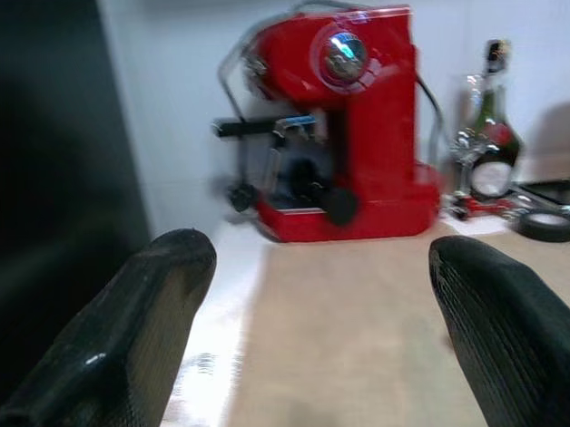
Query: Say whether the surface at x=152, y=281 sits closer to the lens than the surface at x=306, y=414 does. Reply YES or NO.
Result: YES
Query: Please report how much more distance separates the camera from the surface at x=323, y=233 than from the surface at x=395, y=396. [millimetres]
Result: About 249 mm
Query: Say the depth of the surface at x=386, y=286. [millimetres]
Result: About 390 mm
Query: Distance of the surface at x=308, y=384 from the lens (millimetres)?
Result: About 271 mm
Query: What's the spatial distance between the surface at x=535, y=302 and the surface at x=386, y=286 (millimetres)?
Result: About 339 mm
